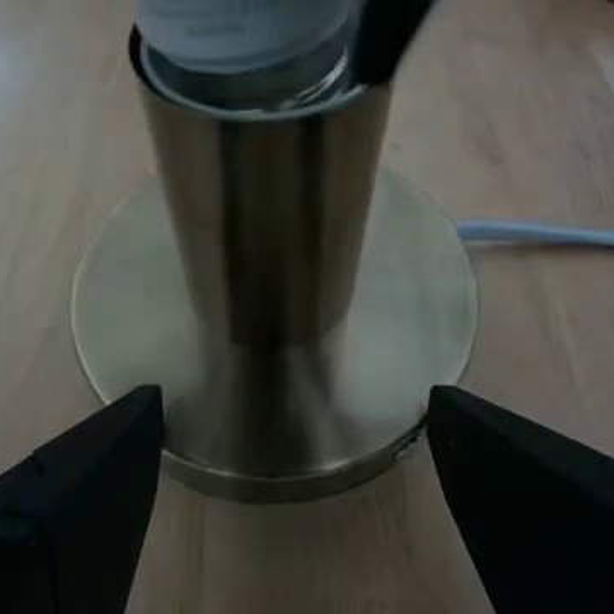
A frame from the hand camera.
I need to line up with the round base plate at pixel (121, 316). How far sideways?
43 mm left, approximately.

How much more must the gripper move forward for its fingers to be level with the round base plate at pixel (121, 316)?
It's 42 mm.

